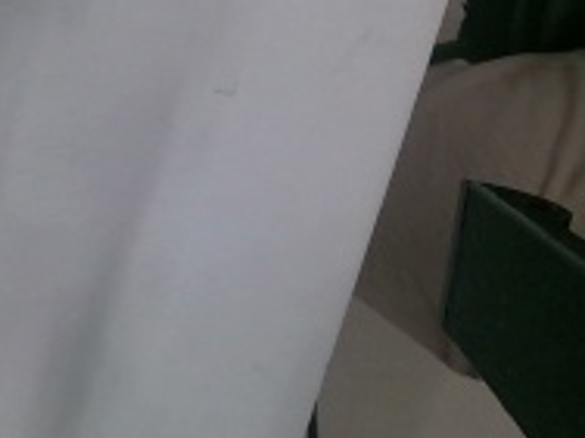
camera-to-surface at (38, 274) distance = 210 millimetres
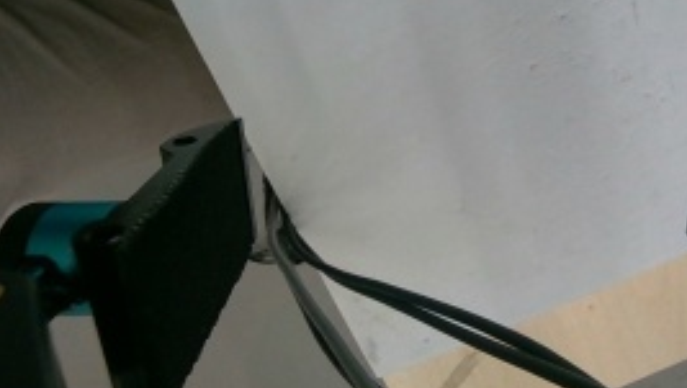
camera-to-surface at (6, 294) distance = 67 millimetres
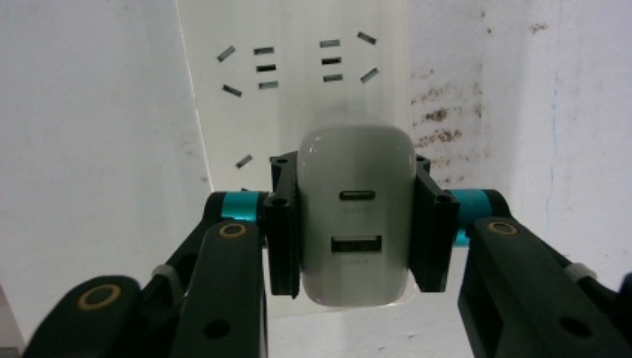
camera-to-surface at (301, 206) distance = 92 millimetres
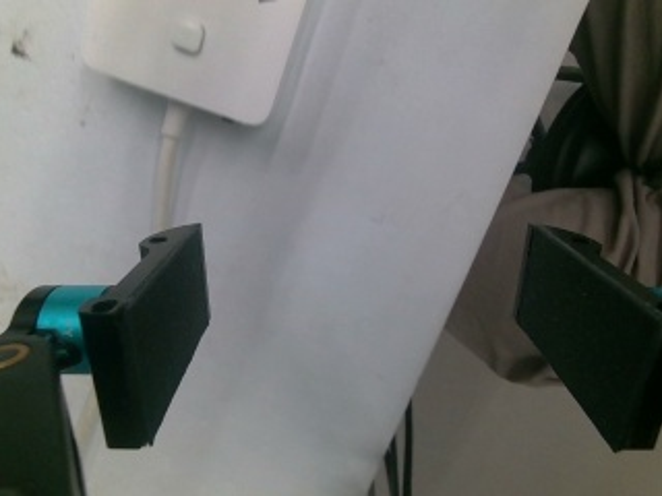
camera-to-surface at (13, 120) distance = 220 millimetres
